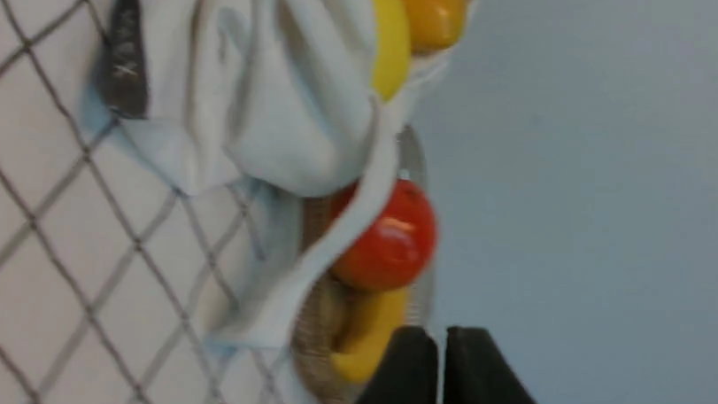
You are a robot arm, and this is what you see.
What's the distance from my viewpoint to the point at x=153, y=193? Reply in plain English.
Measured from the camera, the point at x=153, y=193 is 34.8 cm away.
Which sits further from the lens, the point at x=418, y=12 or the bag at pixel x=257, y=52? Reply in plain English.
As for the bag at pixel x=257, y=52 and the point at x=418, y=12, the farther away is the point at x=418, y=12.
